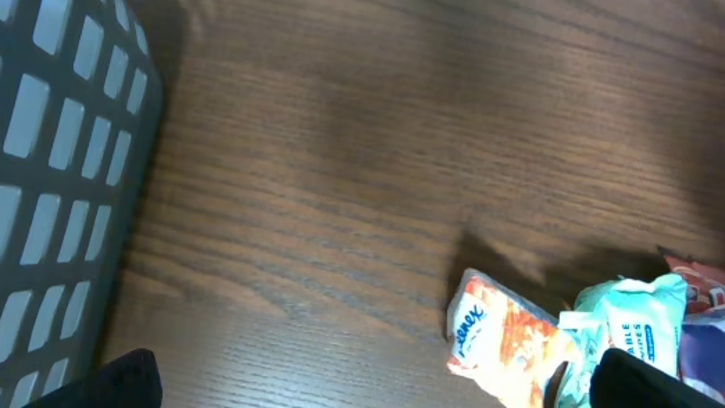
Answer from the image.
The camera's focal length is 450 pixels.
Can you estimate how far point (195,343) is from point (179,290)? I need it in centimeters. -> 3.1
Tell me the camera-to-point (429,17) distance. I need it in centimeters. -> 27.7
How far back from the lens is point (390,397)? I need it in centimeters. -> 24.9
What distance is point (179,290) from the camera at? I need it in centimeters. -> 25.8
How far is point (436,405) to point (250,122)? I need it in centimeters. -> 19.5
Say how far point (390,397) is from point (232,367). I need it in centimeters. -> 9.0
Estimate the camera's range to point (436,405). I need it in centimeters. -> 24.8
